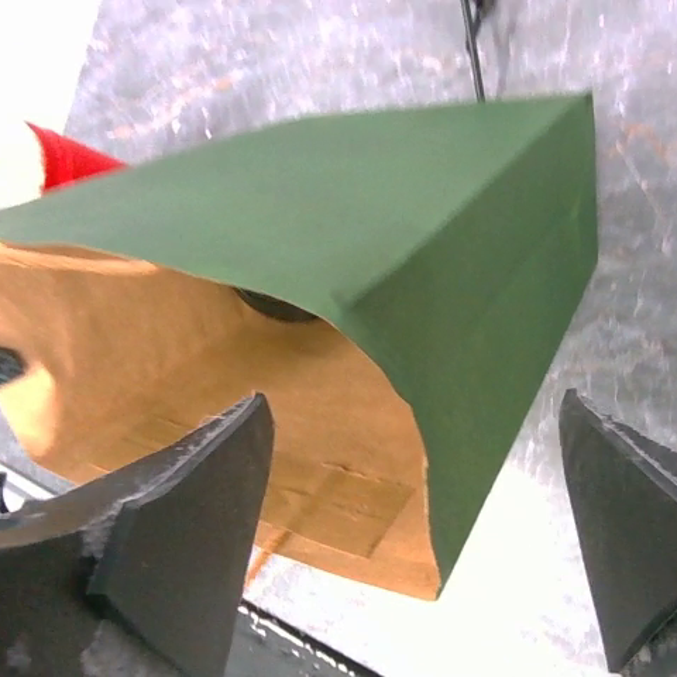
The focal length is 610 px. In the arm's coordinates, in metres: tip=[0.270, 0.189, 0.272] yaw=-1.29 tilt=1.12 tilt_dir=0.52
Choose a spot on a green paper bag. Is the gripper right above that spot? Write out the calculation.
Green paper bag: at (397, 217)
Where the gripper would land: (602, 434)
Offset right in the picture ≈ -0.024 m
Offset up in the picture ≈ 0.065 m
Picture right, in the arm's axes = (cos(yaw), sin(yaw)) = (cos(-1.29), sin(-1.29)) = (0.277, -0.961)
Picture up, in the arm's axes = (-sin(yaw), cos(yaw)) = (0.961, 0.277)
Move = offset right × picture right + offset up × picture up = -0.024 × (0.277, -0.961) + 0.065 × (0.961, 0.277) = (0.056, 0.041) m
New position = tip + move = (0.270, 0.189) + (0.056, 0.041) = (0.326, 0.230) m
Length of the move = √(0.056² + 0.041²) = 0.069 m
Lined up (within 0.02 m)? 0.069 ≥ 0.02, so no
